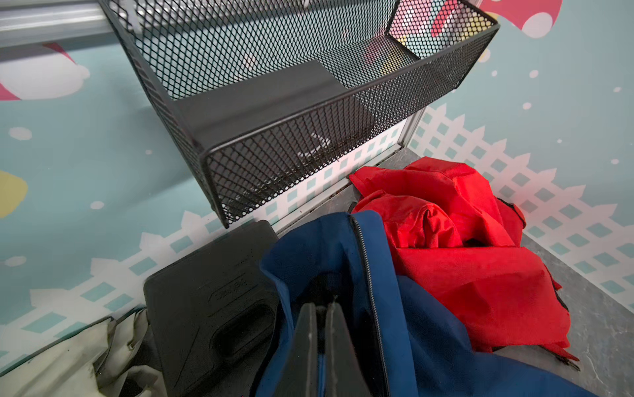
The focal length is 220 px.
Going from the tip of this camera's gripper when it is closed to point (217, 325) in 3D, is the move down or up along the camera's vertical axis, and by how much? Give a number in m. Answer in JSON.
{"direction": "down", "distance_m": 0.144}

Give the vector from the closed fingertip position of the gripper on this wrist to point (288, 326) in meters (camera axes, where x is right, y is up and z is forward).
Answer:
(-0.016, -0.012, 0.016)

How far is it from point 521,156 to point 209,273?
76.6 centimetres

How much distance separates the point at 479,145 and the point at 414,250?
18.48 inches

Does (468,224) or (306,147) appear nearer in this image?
(306,147)

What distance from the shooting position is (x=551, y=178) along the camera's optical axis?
53.9cm

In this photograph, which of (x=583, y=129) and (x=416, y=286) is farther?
(x=583, y=129)

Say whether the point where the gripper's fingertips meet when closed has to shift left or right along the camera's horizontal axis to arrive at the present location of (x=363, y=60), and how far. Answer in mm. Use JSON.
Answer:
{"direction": "right", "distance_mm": 62}

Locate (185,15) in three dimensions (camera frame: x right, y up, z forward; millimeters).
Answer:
(-112, 137, 184)

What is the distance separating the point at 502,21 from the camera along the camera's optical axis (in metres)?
0.494

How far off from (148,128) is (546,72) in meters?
0.736

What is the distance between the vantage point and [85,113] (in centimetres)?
21.1

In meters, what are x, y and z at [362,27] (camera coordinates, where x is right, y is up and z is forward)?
(0.063, 0.229, 0.329)

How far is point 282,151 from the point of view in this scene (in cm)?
14.2

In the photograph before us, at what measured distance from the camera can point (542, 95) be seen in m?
0.492

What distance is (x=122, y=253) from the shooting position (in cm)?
32.7

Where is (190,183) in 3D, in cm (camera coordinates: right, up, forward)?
(-19.6, 1.4, 33.4)

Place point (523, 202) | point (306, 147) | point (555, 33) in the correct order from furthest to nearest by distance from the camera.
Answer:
point (523, 202)
point (555, 33)
point (306, 147)

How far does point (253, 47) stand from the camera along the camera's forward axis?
238 millimetres

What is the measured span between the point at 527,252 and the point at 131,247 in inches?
24.88

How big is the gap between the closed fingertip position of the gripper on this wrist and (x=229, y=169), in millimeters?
83

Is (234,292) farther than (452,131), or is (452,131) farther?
(452,131)

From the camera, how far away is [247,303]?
0.374m

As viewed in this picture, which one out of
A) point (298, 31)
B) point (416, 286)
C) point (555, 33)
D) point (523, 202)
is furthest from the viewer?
point (523, 202)

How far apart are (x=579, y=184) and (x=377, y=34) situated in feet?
1.857

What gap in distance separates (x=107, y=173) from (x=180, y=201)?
99 mm

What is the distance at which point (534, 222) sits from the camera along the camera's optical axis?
607mm
